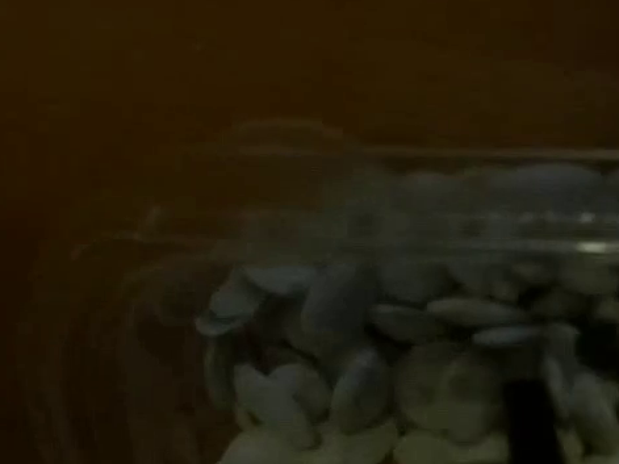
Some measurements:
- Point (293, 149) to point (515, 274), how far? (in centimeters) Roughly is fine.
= 5
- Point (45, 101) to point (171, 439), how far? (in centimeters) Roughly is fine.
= 7
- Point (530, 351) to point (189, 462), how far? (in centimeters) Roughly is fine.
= 7
